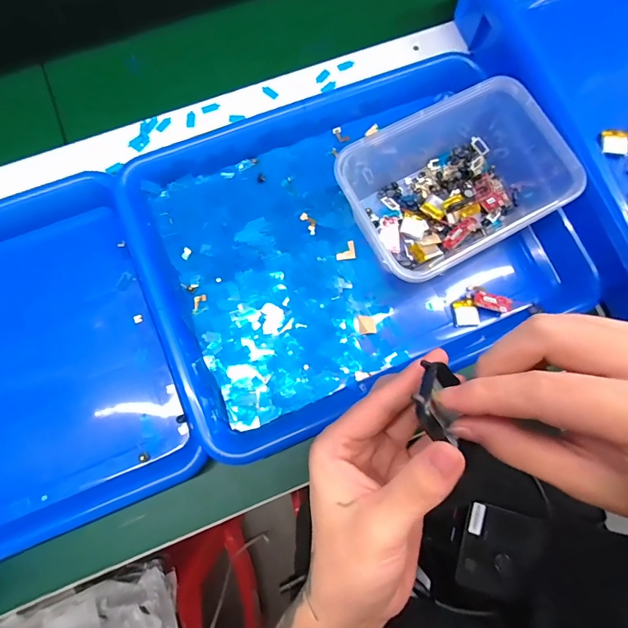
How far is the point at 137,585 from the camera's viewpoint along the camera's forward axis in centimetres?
51.0

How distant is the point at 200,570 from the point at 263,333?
0.657 metres

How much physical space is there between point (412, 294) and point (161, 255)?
0.203 meters

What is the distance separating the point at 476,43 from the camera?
1.126ft

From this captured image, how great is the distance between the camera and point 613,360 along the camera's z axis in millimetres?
150

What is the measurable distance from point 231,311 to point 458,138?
9.59 inches

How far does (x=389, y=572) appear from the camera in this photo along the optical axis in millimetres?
179

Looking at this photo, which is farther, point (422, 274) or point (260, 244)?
point (260, 244)

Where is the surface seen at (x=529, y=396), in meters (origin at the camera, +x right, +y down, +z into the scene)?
(0.086, 0.033, 0.154)

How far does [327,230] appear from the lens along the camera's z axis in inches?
12.75

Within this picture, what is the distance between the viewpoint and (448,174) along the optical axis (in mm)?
332

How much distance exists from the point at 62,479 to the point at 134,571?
25.8cm

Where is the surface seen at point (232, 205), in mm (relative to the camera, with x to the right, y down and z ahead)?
(-68, -91, 325)

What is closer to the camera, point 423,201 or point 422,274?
point 422,274

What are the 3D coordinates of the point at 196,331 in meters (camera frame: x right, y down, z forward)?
(-0.091, 0.013, 0.300)

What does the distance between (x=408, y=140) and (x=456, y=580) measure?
1.271 feet

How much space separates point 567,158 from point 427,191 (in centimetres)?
10.1

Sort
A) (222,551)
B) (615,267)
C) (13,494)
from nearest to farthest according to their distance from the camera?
(615,267), (13,494), (222,551)

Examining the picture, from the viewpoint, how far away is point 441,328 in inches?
12.40

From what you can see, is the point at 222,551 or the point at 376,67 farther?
the point at 222,551

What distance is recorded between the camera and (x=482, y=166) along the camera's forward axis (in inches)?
13.05

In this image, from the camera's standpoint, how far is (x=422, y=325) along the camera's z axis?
1.033 feet

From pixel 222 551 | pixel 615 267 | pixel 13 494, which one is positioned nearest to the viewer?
pixel 615 267
